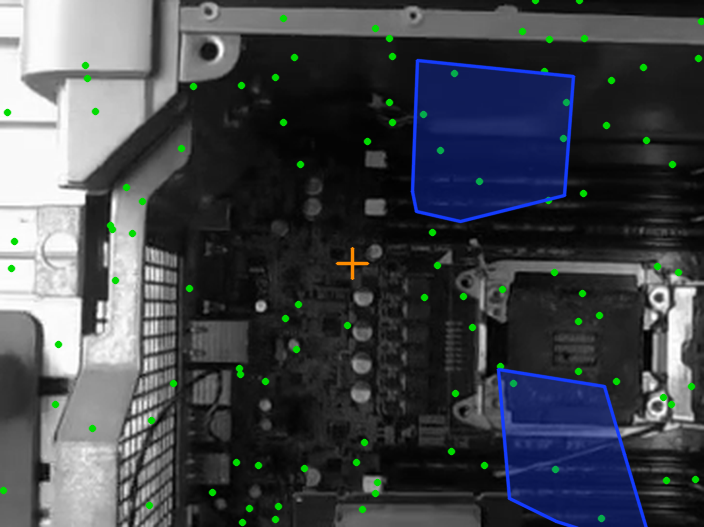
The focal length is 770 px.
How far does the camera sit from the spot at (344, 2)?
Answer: That's 7.5 in.
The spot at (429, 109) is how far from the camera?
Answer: Looks like 11.6 in.
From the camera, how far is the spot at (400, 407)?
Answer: 13.0 in or so.
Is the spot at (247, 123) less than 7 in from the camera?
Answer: No
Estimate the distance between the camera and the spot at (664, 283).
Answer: 13.0 in, roughly.
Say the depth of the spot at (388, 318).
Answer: 13.1 in.
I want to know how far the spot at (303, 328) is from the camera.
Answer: Approximately 13.2 in.
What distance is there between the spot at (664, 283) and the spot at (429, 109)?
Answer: Roughly 5.1 in.
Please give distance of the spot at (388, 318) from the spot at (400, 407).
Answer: I'd say 1.5 in.
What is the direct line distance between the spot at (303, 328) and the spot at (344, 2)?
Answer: My estimate is 6.8 in.
